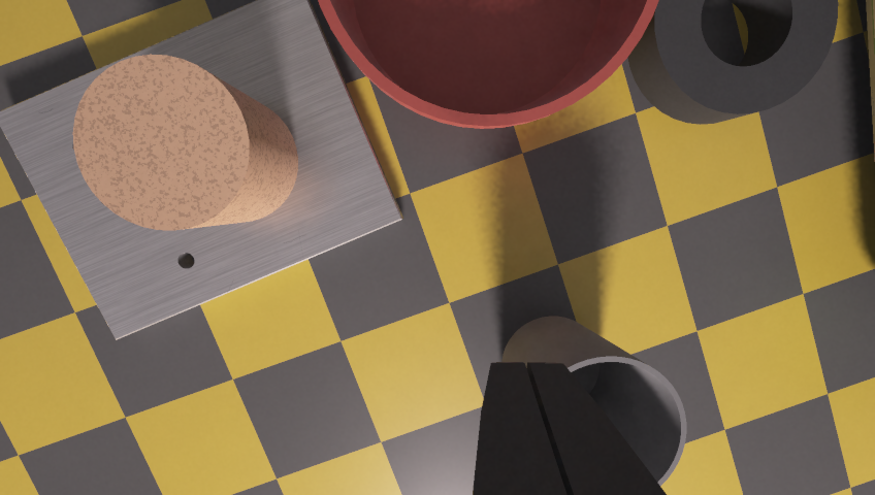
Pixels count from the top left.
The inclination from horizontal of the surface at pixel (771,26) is 90 deg.
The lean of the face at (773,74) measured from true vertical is 90 deg.
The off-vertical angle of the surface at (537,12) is 90 deg.
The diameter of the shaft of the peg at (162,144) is 4.5cm.
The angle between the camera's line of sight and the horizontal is 83 deg.
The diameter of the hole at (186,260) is 0.6cm.
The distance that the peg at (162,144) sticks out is 4.1cm.
